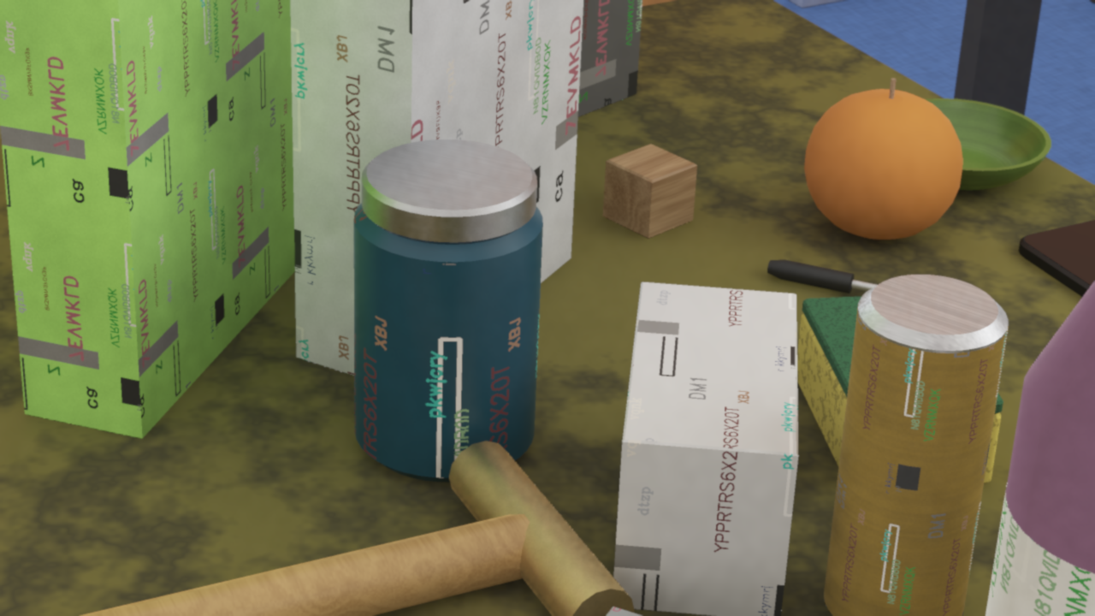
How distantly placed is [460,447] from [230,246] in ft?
0.531

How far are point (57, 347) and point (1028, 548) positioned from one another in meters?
0.456

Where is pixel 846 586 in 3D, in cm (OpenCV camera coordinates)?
(11.1, 10.4, 83.5)

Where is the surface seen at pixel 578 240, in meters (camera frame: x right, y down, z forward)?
(0.016, -0.034, 1.126)

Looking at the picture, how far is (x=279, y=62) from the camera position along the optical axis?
3.342 feet

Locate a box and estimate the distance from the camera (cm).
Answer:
(709, 452), 81.8 cm

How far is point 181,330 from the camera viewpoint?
96.6cm

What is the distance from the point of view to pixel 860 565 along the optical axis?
0.826 metres

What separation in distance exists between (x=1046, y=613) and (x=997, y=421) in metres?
0.291

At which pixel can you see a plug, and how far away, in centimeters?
[816, 276], 108.6 centimeters

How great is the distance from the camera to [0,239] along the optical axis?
3.619 feet

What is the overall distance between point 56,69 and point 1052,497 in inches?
17.33

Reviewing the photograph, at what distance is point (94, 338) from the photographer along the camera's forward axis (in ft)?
3.052

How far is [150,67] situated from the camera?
890mm

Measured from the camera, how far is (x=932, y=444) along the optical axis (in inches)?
31.21

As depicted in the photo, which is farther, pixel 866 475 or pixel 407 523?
pixel 407 523

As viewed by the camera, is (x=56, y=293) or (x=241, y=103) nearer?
(x=56, y=293)

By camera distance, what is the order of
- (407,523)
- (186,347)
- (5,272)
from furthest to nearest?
(5,272) > (186,347) > (407,523)

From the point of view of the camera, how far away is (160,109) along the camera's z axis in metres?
0.906
